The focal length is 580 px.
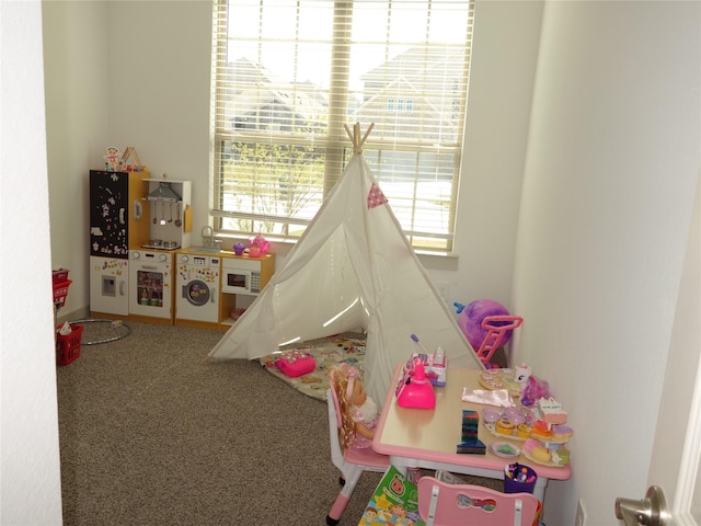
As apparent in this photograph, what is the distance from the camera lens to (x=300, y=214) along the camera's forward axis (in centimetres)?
493

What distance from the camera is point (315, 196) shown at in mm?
4891

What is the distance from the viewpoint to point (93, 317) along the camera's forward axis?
4.85 m

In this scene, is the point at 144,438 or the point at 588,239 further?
the point at 144,438

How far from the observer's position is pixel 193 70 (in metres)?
4.82

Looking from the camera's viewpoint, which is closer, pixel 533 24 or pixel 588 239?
pixel 588 239

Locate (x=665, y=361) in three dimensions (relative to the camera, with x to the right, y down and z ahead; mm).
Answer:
(623, 194, 1155)

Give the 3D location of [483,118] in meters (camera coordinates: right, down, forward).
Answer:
(1.02, -1.10, 4.47)

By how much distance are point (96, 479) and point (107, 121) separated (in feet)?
11.3

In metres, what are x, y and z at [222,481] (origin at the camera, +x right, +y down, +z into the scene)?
(-0.56, 0.96, 2.57)

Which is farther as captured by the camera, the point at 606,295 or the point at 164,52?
the point at 164,52

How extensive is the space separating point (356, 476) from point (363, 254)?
1438mm

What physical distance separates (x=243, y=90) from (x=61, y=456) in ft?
10.5

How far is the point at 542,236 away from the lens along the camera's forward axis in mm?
2984

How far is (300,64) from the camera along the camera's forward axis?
4742 mm

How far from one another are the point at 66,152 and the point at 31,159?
4.34 meters

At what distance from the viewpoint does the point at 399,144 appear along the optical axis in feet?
15.5

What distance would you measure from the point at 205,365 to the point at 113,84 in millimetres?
2652

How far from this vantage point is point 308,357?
388cm

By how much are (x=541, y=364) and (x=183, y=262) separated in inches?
119

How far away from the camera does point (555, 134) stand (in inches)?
115

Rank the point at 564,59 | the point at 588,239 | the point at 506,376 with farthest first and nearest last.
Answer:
1. the point at 564,59
2. the point at 506,376
3. the point at 588,239

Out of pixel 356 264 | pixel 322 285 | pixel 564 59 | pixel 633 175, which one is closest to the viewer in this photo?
pixel 633 175
